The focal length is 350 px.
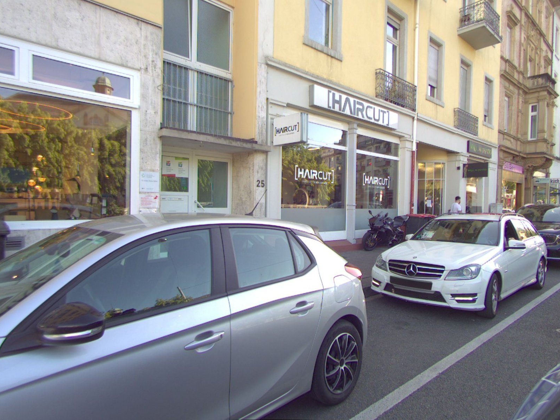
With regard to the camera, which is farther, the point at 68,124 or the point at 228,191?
the point at 68,124

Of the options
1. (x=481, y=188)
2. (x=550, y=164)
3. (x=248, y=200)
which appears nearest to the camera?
(x=248, y=200)

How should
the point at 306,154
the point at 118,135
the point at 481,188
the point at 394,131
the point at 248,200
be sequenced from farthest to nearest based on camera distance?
1. the point at 481,188
2. the point at 306,154
3. the point at 394,131
4. the point at 248,200
5. the point at 118,135

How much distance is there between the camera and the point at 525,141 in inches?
841

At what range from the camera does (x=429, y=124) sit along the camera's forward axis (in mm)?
13074

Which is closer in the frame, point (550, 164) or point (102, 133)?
point (102, 133)

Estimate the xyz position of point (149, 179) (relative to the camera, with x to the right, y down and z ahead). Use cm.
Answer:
(-232, -53, 610)

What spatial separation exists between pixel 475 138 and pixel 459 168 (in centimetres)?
185

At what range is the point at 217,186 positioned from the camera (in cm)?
881

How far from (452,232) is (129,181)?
20.1 ft

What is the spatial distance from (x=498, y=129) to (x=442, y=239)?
614 inches

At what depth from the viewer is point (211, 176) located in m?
9.09

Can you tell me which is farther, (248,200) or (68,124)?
(68,124)

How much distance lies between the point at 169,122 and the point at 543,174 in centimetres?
2667

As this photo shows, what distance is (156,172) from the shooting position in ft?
23.2

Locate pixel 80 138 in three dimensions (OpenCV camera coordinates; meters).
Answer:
(-5.56, -1.91, 9.54)

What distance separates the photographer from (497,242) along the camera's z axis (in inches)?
216

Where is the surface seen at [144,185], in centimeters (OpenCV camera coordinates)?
(-240, -41, 607)

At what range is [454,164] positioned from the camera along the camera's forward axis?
610 inches

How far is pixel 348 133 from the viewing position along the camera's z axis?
10153 millimetres

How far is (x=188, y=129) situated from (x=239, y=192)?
217 centimetres

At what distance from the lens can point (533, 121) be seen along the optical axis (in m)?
21.4

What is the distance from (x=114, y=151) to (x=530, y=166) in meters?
24.0
